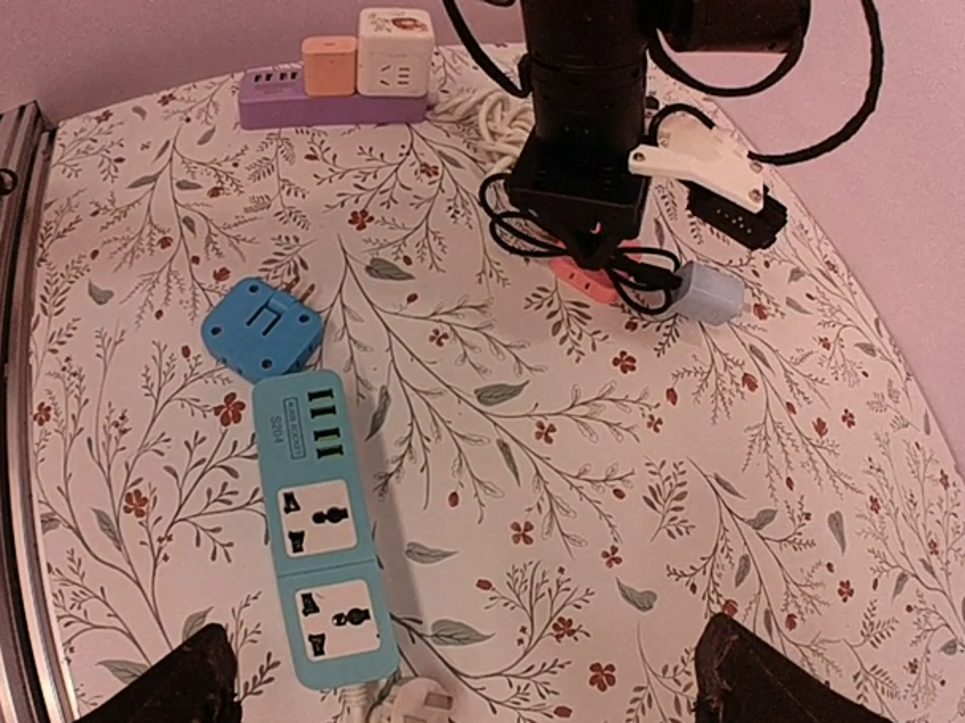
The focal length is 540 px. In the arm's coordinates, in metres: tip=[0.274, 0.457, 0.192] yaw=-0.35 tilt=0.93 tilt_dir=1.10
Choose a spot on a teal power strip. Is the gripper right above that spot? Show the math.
Teal power strip: at (341, 636)
Where the gripper would land: (409, 649)
Offset right in the image ≈ -0.033 m
Offset up in the image ≈ 0.006 m
Image right, in the arm's axes = (cos(yaw), sin(yaw)) = (cos(-0.35), sin(-0.35)) = (0.939, -0.343)
Image up, in the arm's axes = (-sin(yaw), cos(yaw)) = (0.343, 0.939)
Move = offset right × image right + offset up × image up = -0.033 × (0.939, -0.343) + 0.006 × (0.343, 0.939) = (-0.029, 0.017) m
Target = tip + move = (0.274, 0.457) + (-0.029, 0.017) = (0.245, 0.474) m
Distance to move = √((-0.029)² + 0.017²) = 0.034 m
Lined up (within 0.02 m)? 0.034 ≥ 0.02, so no
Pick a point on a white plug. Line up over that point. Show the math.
White plug: at (395, 35)
Where the gripper would land: (409, 649)
Offset right in the image ≈ -0.028 m
Offset up in the image ≈ 0.386 m
Image right, in the arm's axes = (cos(yaw), sin(yaw)) = (cos(-0.35), sin(-0.35)) = (0.939, -0.343)
Image up, in the arm's axes = (-sin(yaw), cos(yaw)) = (0.343, 0.939)
Move = offset right × image right + offset up × image up = -0.028 × (0.939, -0.343) + 0.386 × (0.343, 0.939) = (0.106, 0.372) m
Target = tip + move = (0.274, 0.457) + (0.106, 0.372) = (0.380, 0.829) m
Distance to move = √(0.106² + 0.372²) = 0.387 m
Lined up already (within 0.02 m)? 0.387 ≥ 0.02, so no
